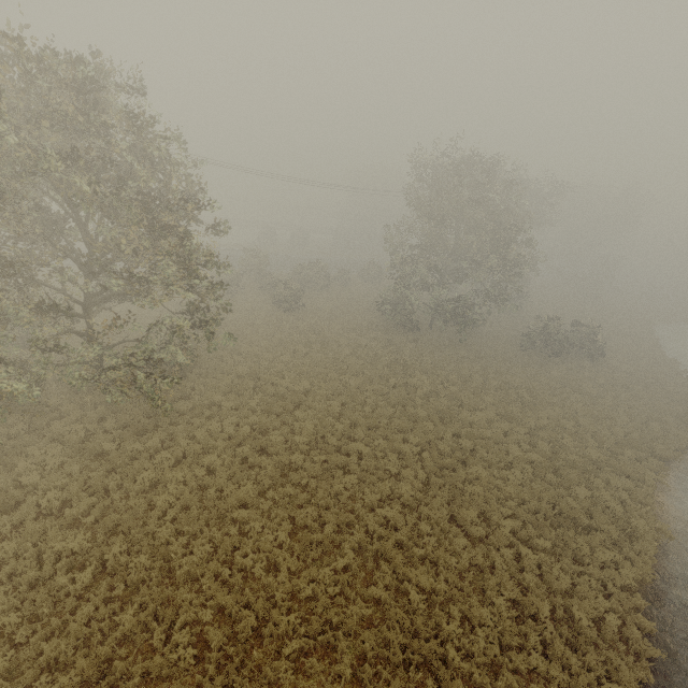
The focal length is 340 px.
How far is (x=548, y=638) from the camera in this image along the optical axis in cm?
998

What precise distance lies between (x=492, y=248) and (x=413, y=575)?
22910 mm

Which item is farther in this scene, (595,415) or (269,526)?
(595,415)

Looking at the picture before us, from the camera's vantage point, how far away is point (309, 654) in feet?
29.6

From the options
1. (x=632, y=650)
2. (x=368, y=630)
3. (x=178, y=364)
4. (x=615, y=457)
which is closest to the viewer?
(x=368, y=630)

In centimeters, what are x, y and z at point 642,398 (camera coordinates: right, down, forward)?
(2180, 397, 2514)

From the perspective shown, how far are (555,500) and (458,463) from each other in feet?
13.7

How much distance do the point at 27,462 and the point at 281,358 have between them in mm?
12723

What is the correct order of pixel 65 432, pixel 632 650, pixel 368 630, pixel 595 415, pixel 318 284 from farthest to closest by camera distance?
1. pixel 318 284
2. pixel 595 415
3. pixel 65 432
4. pixel 632 650
5. pixel 368 630

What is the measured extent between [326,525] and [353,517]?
1.05 metres

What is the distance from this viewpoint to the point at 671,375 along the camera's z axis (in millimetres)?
29859

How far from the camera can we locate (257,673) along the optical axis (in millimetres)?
8516

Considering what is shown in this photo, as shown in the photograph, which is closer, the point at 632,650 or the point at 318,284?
the point at 632,650

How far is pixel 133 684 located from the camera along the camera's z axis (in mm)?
7887

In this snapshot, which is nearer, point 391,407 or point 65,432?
point 65,432

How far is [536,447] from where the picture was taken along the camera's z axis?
58.4ft

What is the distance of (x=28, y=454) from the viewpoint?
13195 mm

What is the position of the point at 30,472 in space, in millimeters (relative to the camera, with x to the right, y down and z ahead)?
(-11195, 4589, 12289)

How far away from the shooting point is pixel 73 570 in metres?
9.85

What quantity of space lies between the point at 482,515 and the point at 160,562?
38.1ft
